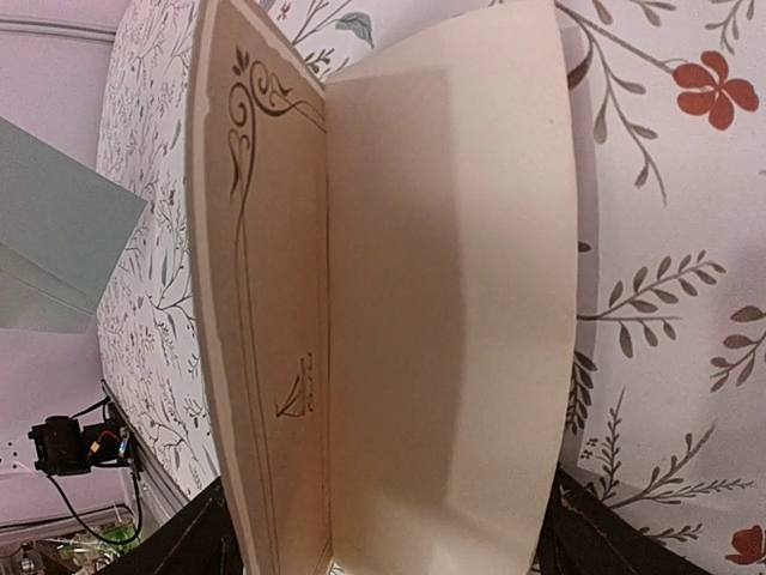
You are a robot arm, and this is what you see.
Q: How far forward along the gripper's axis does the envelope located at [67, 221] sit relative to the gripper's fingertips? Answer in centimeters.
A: About 18.6 cm along the axis.
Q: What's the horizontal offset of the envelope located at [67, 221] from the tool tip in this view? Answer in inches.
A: Probably 9.8 in left.
